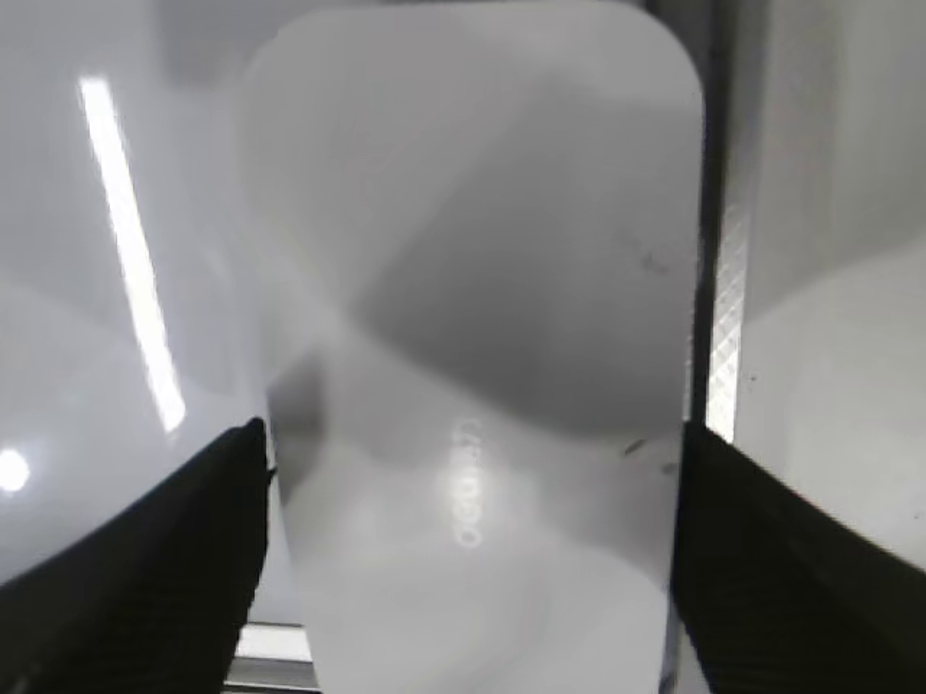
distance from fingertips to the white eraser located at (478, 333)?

3.4 cm from the fingertips.

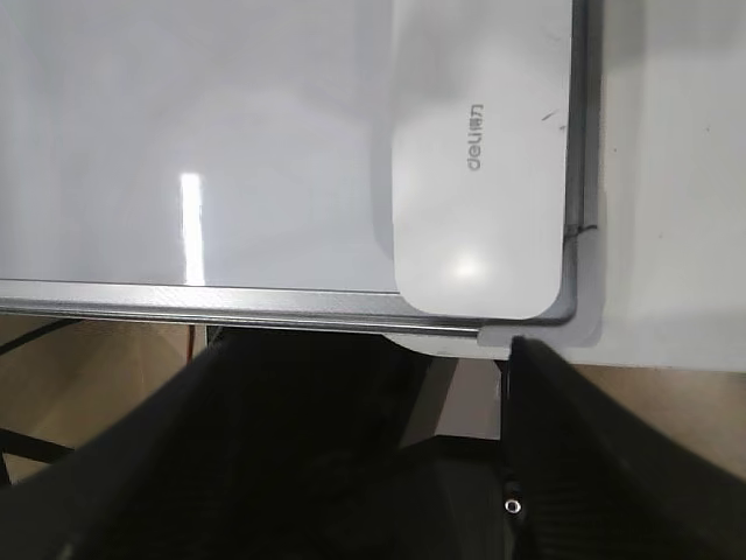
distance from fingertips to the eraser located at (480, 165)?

10.6 cm from the fingertips.

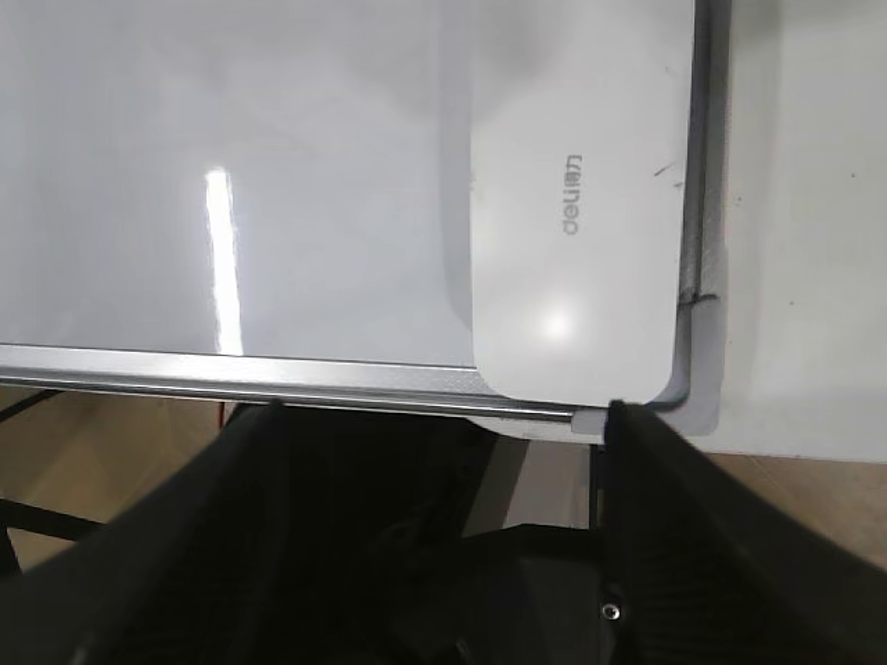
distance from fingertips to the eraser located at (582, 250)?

9.7 cm from the fingertips.

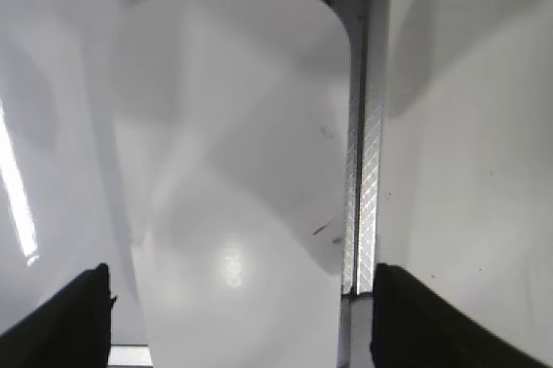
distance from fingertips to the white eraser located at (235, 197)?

2.7 cm from the fingertips.

